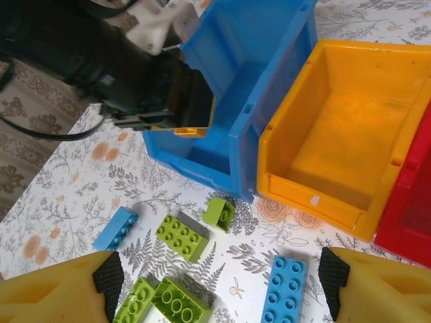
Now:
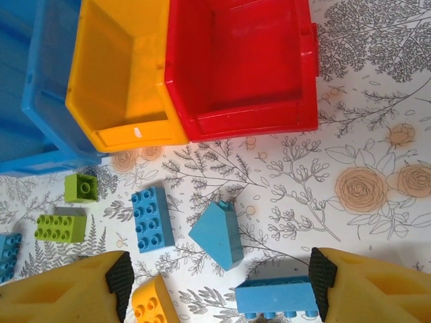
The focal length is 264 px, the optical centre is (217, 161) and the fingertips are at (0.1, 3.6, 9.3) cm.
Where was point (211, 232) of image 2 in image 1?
out of view
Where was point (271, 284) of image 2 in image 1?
out of view
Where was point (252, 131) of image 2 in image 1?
out of view
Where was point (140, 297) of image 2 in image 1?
out of view
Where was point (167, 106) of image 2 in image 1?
[379, 202]
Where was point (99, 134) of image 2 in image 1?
[270, 178]
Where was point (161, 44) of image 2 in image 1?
[406, 139]
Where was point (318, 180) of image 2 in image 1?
out of view
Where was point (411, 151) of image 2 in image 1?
out of view
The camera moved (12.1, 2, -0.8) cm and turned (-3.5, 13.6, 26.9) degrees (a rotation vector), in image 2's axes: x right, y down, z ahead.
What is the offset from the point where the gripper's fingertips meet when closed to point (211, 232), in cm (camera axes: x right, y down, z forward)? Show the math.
Match in image 1: out of view, so can't triangulate
Estimated depth ≈ 22.9 cm
Right of the camera = (x - centre x) · depth / focal length = (211 - 217) · 22.9 / 264 = -0.5 cm
Down from the camera = (y - centre y) · depth / focal length = (232 - 161) · 22.9 / 264 = 6.2 cm
From the fingertips = (right, down, depth) - fingertips = (-0.5, 6.2, 22.9) - (0.1, 3.6, 9.3) = (-0.6, 2.6, 13.6) cm
Between the fingers? no
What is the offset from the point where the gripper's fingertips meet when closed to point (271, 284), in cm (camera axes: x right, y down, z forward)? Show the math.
Match in image 1: out of view, so can't triangulate
Estimated depth ≈ 20.4 cm
Right of the camera ≈ 4.2 cm
Down from the camera ≈ 9.7 cm
From the fingertips = (right, down, depth) - fingertips = (4.2, 9.7, 20.4) - (0.1, 3.6, 9.3) = (4.1, 6.1, 11.1) cm
Between the fingers? no
